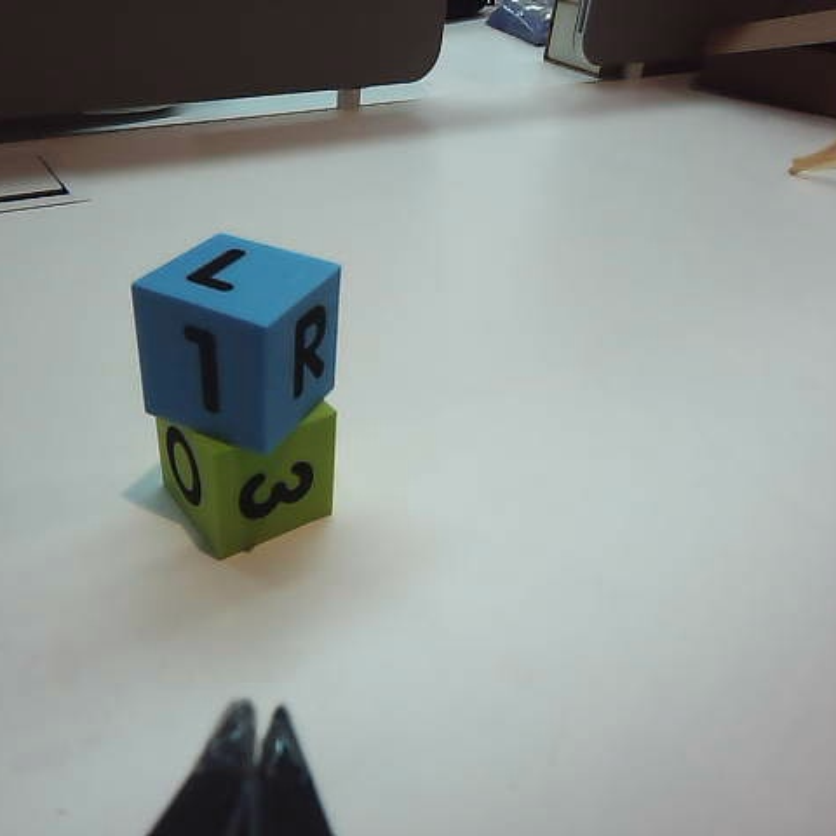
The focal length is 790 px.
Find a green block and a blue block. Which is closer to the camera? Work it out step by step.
Green block: at (244, 497), depth ≈ 28.1 cm
Blue block: at (237, 317), depth ≈ 23.7 cm
Depths: 23.7 < 28.1
Closer: blue block
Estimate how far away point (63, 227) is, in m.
0.530
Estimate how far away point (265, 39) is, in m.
0.713
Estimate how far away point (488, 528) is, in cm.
31.1
